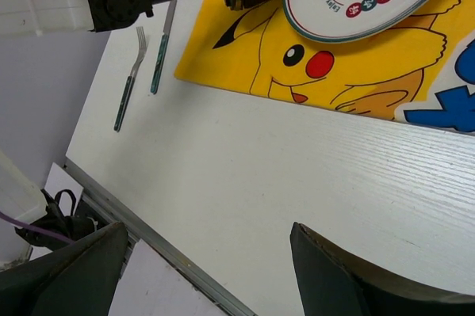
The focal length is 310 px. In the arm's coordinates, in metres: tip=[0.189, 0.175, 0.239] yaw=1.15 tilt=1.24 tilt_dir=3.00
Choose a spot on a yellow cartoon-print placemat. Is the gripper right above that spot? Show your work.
Yellow cartoon-print placemat: pixel (410, 73)
Going straight down, the gripper lands at: (350, 254)
Error right in the image ≈ 0.078 m
Error up in the image ≈ 0.180 m
Image right, in the arm's axes = (cos(yaw), sin(yaw)) = (cos(1.15), sin(1.15)) = (0.408, 0.913)
Image up, in the arm's axes = (-sin(yaw), cos(yaw)) = (-0.913, 0.408)
Move = error right × image right + error up × image up = 0.078 × (0.408, 0.913) + 0.180 × (-0.913, 0.408) = (-0.133, 0.145) m
New position = tip + move = (0.189, 0.175) + (-0.133, 0.145) = (0.056, 0.320) m
Distance to move = √((-0.133)² + 0.145²) = 0.197 m
Lined up (within 0.02 m)? 0.197 ≥ 0.02, so no
